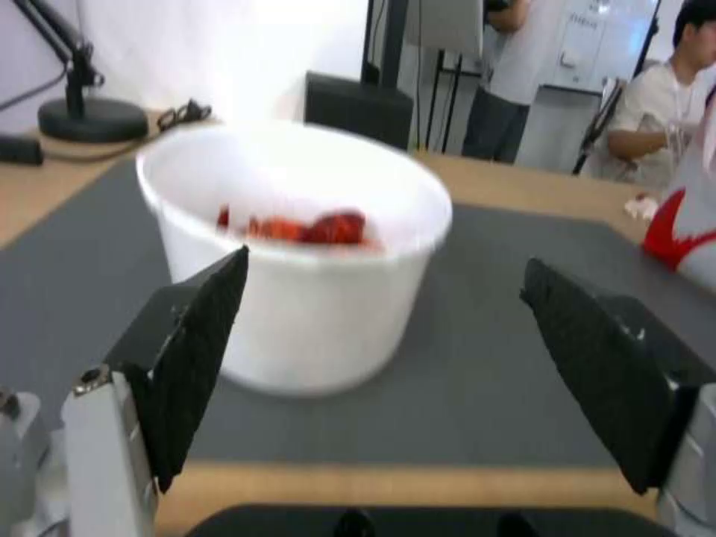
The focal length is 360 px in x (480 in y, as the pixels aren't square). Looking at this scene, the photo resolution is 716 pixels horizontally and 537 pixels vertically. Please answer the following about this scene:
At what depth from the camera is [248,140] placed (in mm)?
356

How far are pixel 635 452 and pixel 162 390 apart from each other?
0.352ft

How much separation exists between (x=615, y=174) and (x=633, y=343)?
228.6 centimetres

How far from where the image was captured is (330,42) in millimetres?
737

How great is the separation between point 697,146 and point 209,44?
2.687ft

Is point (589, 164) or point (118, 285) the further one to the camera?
point (589, 164)

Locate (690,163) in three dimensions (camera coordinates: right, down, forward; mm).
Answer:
(462, -108, 498)

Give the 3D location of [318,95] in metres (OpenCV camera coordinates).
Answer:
(-0.069, -0.230, 0.644)

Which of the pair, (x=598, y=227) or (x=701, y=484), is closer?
(x=701, y=484)

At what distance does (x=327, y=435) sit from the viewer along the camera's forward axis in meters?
0.238

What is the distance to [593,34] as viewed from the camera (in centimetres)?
278.1

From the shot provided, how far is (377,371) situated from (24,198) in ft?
1.356

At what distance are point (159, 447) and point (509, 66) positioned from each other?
2280mm

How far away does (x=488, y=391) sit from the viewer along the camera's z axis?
0.288 meters

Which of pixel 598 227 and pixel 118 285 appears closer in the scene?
pixel 118 285

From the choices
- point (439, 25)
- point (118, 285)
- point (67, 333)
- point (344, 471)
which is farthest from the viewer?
point (439, 25)

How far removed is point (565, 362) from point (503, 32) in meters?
2.242

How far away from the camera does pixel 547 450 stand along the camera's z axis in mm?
255

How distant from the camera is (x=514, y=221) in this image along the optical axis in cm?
57.4

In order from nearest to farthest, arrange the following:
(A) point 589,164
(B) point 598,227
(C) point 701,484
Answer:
(C) point 701,484 < (B) point 598,227 < (A) point 589,164

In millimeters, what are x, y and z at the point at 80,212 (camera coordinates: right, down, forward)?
(-299, -45, 388)

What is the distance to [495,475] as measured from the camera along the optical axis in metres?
0.237

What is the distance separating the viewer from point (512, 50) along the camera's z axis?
196.3 centimetres
